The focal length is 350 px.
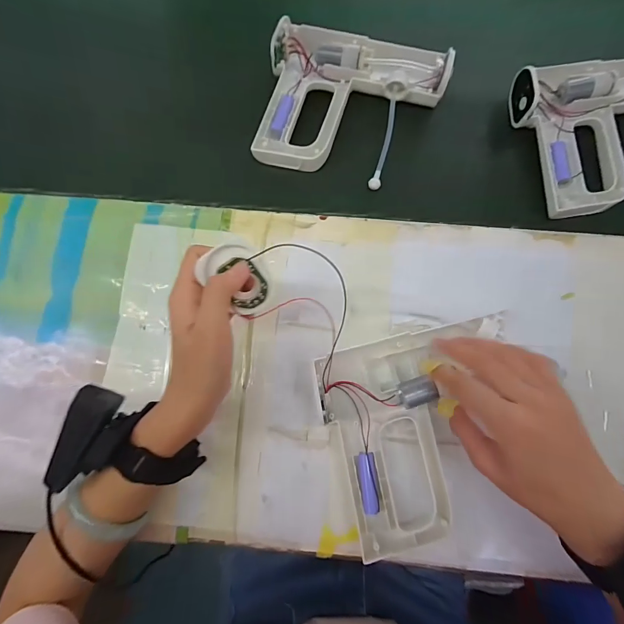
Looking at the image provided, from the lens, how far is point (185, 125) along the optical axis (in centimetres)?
66.3

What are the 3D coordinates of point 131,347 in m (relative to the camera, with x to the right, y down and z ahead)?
(-0.193, 0.038, 0.379)

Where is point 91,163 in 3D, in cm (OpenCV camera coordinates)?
(-51.3, -34.7, 82.7)

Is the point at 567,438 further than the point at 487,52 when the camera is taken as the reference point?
No

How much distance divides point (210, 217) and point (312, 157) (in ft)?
0.45

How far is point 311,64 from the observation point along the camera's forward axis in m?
0.46

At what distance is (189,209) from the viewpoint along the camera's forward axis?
0.41 metres

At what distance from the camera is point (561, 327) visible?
0.37m

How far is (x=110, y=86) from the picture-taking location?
809 millimetres

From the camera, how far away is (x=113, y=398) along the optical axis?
26.2 centimetres

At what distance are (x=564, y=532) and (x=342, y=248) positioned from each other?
11.78 inches

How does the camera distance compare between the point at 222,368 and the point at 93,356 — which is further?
the point at 93,356

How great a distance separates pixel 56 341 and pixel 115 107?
2.316 ft

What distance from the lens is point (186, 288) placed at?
255 mm

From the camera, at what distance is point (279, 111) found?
430 mm

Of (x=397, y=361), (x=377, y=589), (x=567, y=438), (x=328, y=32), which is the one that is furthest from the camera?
(x=328, y=32)

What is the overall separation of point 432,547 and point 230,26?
775mm

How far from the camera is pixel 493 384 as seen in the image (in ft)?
0.85

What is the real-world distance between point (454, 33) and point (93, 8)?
718 mm

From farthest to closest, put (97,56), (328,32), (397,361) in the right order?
(97,56), (328,32), (397,361)

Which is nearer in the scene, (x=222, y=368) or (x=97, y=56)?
(x=222, y=368)

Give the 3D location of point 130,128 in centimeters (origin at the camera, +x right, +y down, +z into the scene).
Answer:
(-44.3, -44.7, 86.5)

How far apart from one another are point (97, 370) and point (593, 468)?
0.44 metres
